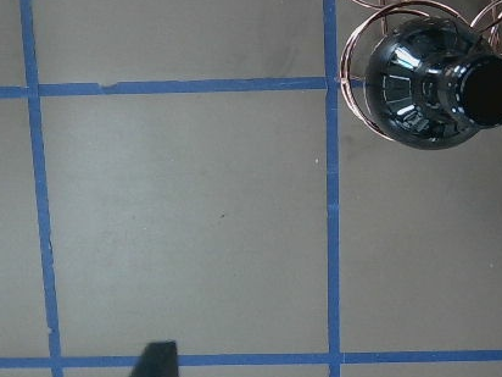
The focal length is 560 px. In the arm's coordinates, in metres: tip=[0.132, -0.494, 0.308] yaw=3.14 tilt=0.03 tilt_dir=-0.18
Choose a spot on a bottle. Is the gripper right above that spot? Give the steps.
Bottle: at (439, 87)
Going straight down, the gripper lands at: (330, 178)
Gap right in the image ≈ 0.043 m
Gap up in the image ≈ 0.074 m
Image right, in the arm's axes = (cos(yaw), sin(yaw)) = (cos(3.14), sin(3.14)) = (-1.000, 0.002)
Image up, in the arm's axes = (-sin(yaw), cos(yaw)) = (-0.002, -1.000)
Move = gap right × image right + gap up × image up = 0.043 × (-1.000, 0.002) + 0.074 × (-0.002, -1.000) = (-0.043, -0.074) m
New position = tip + move = (0.132, -0.494) + (-0.043, -0.074) = (0.089, -0.568) m
Length of the move = √((-0.043)² + (-0.074)²) = 0.086 m
Lined up (within 0.02 m)? 0.086 ≥ 0.02, so no
